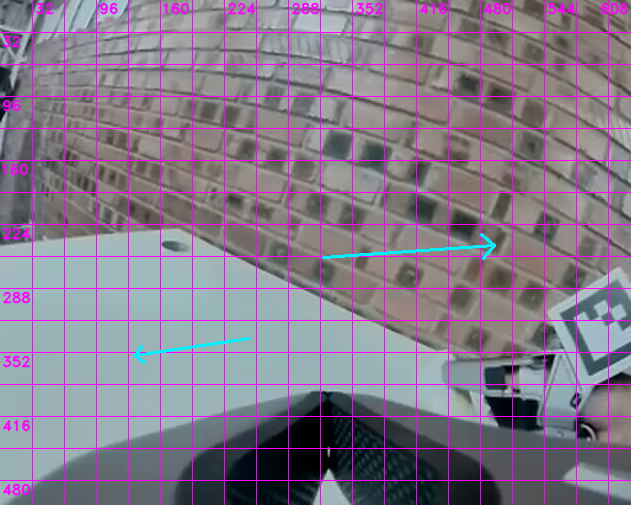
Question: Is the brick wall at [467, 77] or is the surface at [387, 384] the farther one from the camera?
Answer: brick wall at [467, 77]

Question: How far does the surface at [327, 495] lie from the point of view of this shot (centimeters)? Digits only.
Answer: 16.2

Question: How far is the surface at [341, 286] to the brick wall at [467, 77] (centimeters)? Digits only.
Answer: 46.2

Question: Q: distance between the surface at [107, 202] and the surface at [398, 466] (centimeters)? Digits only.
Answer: 99.2

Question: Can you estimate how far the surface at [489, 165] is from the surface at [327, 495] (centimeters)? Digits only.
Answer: 51.2

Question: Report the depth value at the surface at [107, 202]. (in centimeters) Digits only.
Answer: 73.1

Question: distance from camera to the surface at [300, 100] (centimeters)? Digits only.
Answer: 49.7

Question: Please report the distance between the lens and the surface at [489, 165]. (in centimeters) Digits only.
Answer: 40.3

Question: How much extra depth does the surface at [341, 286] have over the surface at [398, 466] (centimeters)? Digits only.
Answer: 45.5

